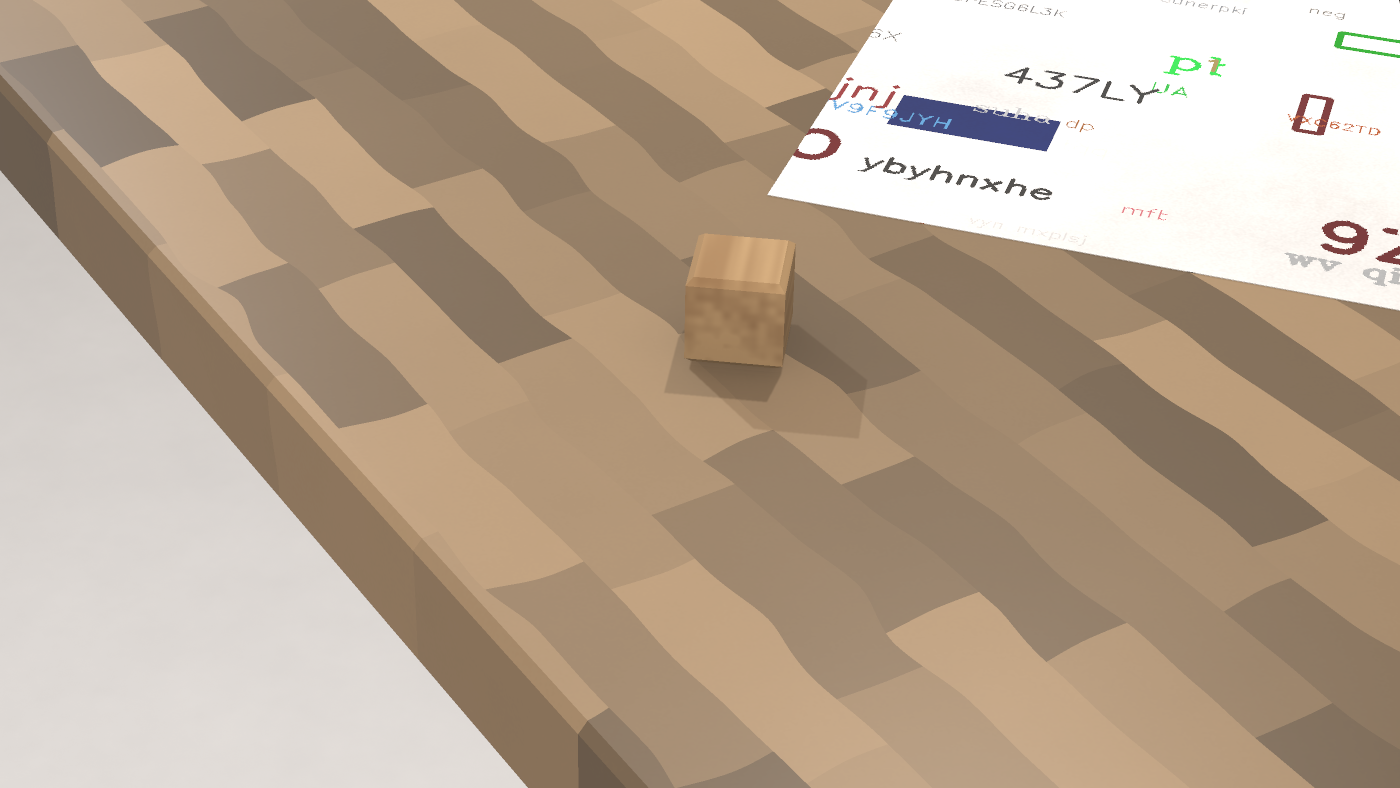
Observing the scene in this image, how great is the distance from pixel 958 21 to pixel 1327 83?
9.3cm

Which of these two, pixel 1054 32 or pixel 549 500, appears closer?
pixel 549 500

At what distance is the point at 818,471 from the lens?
50.7 cm

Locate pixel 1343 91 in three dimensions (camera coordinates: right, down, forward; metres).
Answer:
(0.156, -0.073, 0.641)

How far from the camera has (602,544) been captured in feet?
1.596

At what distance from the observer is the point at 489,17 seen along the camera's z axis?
66.7cm

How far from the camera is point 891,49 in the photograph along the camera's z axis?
65.5 centimetres

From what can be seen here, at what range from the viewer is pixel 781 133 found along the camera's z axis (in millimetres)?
619

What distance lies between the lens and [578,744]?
1.466ft

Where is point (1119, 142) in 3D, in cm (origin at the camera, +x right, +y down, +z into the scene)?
(9.8, -5.9, 61.8)

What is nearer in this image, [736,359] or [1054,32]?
[736,359]

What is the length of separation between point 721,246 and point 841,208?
0.061 m

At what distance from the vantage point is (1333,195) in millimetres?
599

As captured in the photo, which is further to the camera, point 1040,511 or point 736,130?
point 736,130

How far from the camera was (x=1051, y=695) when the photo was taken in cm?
45.3

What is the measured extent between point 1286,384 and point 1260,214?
0.068 m

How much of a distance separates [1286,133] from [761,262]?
159 mm

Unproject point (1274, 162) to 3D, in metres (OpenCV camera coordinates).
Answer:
(0.132, -0.053, 0.611)

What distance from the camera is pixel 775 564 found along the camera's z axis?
1.582 feet

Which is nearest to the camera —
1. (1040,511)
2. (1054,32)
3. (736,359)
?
(1040,511)

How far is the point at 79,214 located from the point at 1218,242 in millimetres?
257

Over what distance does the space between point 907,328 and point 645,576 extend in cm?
10.0

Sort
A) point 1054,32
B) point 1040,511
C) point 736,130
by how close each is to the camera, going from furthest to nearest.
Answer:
point 1054,32 → point 736,130 → point 1040,511
